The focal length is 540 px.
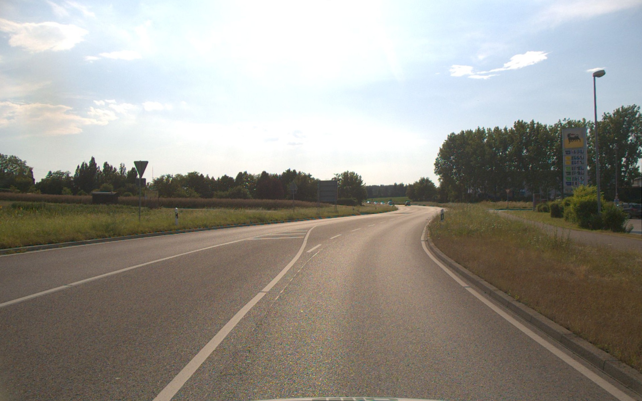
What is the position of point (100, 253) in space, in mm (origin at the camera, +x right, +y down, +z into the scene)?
(-6149, 1466, 14704)

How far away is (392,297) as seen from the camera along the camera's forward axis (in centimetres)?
877

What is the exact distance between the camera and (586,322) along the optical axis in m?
6.18

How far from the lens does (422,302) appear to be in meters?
8.36

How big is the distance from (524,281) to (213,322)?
17.4ft

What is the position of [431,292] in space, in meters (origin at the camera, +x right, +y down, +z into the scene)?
(1.81, 1.56, 9.25)

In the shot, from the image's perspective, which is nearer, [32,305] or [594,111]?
[32,305]

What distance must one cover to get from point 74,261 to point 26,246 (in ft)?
11.2

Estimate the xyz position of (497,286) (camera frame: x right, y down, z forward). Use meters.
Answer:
(2.96, 1.47, 9.31)

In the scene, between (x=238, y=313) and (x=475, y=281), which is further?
(x=475, y=281)

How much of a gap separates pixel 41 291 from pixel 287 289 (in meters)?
3.91

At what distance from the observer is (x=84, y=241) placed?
17676 mm

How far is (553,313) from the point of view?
6.91 meters

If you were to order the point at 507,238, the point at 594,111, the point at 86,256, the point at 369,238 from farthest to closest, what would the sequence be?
the point at 594,111 → the point at 369,238 → the point at 507,238 → the point at 86,256

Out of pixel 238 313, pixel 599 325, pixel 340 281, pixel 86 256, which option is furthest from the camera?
pixel 86 256

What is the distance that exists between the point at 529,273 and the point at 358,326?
4.98 metres

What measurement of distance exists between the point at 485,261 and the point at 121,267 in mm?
7943

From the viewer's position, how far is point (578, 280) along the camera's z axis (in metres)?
9.87

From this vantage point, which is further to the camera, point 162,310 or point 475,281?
point 475,281

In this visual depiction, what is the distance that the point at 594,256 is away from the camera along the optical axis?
13.4 metres

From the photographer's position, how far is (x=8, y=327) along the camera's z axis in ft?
20.5

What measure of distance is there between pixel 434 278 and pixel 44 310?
7.10 m

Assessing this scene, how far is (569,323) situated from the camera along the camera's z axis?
6424 millimetres
